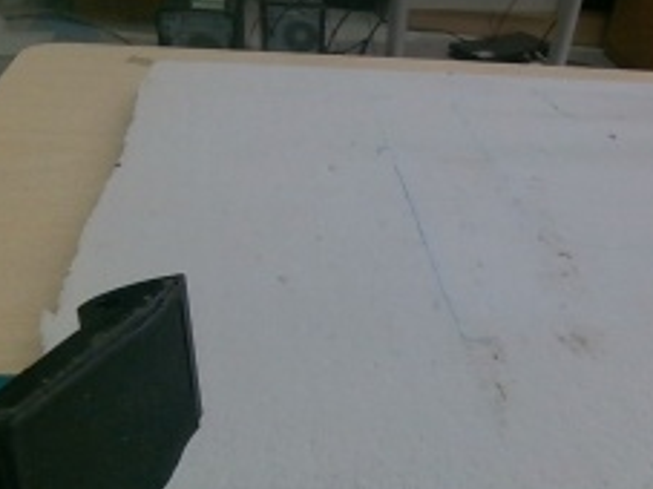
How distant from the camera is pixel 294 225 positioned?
0.899ft

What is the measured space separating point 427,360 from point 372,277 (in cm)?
4.7

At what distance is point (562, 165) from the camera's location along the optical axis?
32.9cm

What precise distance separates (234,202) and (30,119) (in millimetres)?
169

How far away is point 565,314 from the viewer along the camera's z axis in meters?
0.230

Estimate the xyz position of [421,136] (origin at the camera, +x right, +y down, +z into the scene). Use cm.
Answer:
(5.4, -6.0, 34.7)

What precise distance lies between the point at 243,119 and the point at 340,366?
0.186m

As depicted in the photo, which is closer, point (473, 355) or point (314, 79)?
point (473, 355)

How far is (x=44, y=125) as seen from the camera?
0.381 meters

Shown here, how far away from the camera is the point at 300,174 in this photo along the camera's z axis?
0.308m

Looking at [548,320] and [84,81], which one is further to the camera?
[84,81]

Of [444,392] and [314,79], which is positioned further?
[314,79]

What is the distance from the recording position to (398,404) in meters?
0.196

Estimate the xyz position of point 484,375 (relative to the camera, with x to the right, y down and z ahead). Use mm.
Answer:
(54, 44, 205)

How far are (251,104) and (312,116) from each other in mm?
35

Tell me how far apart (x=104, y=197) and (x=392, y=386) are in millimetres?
158

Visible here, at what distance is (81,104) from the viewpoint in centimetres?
40.4

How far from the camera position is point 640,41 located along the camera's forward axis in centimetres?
221.3

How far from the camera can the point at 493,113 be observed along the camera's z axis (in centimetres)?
38.0

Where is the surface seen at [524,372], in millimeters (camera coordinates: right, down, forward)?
(68, 44, 207)

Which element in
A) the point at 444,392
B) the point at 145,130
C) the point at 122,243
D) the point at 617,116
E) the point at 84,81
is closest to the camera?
the point at 444,392

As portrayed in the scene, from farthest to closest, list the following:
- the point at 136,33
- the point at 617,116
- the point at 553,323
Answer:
the point at 136,33 → the point at 617,116 → the point at 553,323

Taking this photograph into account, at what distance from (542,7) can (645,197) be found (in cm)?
203.6
